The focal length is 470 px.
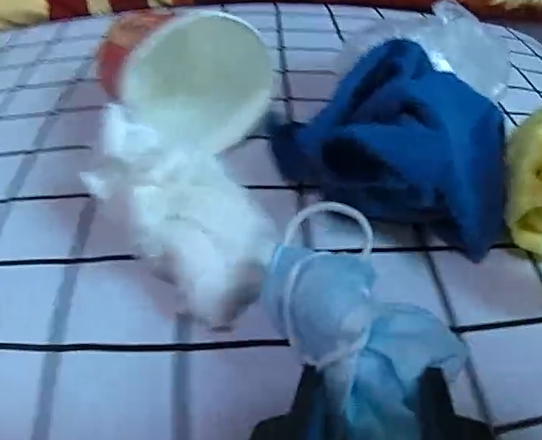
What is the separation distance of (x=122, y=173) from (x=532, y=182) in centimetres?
14.7

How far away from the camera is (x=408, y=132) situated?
0.151m

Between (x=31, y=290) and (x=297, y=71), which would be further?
(x=297, y=71)

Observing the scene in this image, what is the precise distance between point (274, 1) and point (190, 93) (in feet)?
0.831

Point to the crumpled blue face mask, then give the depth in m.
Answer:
(360, 345), 0.103 m

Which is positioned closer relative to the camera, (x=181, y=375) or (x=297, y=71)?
(x=181, y=375)

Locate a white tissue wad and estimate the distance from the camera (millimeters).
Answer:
(188, 218), 150 millimeters

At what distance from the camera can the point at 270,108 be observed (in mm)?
253

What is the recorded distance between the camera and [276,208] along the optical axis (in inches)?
7.61

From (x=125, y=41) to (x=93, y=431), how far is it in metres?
0.162

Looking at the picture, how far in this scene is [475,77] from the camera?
22.3 cm

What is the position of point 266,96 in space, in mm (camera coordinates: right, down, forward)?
(-4, -59, 220)

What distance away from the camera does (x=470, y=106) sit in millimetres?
176

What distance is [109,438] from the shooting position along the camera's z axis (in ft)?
0.399

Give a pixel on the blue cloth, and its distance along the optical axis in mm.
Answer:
(405, 143), 148 mm

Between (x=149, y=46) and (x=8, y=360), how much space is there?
12.5cm

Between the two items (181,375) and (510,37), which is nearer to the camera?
(181,375)

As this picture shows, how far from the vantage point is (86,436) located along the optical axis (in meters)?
0.121

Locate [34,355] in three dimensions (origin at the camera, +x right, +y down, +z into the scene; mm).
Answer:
(-83, 43, 141)

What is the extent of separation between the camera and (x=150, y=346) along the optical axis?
145 mm
